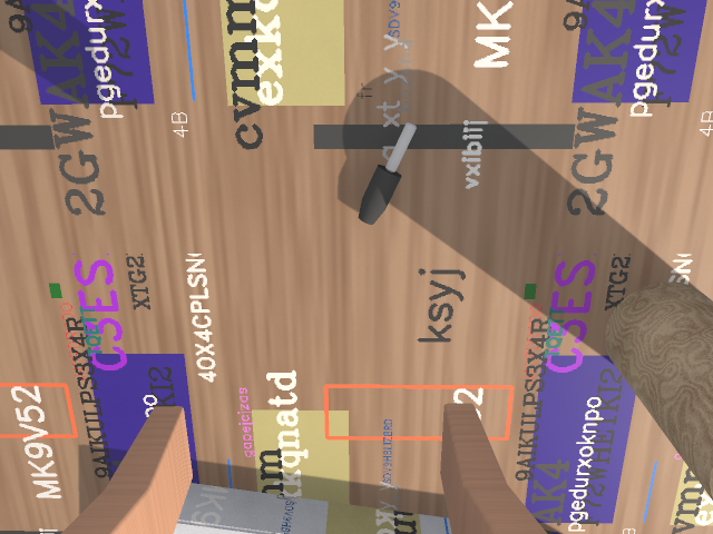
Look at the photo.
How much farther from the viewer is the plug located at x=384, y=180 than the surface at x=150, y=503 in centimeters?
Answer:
9 cm.
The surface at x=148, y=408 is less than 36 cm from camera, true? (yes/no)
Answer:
Yes.
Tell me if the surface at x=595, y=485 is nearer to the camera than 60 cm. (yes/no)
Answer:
Yes.
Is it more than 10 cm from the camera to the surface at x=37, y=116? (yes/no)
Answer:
Yes.
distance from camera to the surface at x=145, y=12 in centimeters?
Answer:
21 cm.
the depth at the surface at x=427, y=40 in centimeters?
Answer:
21 cm.
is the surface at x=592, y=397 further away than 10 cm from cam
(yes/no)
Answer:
Yes.
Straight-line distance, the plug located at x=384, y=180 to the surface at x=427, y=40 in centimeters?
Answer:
5 cm.
